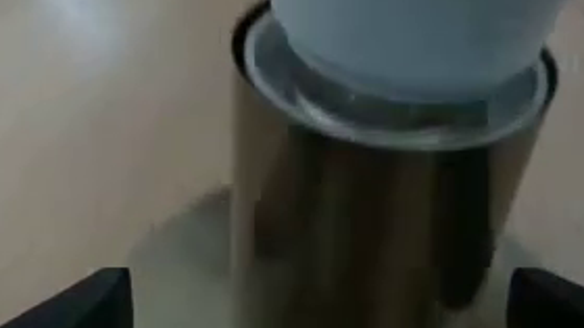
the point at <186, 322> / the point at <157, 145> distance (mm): 64
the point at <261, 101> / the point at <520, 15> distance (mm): 30
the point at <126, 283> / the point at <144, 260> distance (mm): 58
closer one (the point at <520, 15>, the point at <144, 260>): point at <520, 15>
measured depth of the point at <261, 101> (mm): 82
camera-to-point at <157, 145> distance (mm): 193
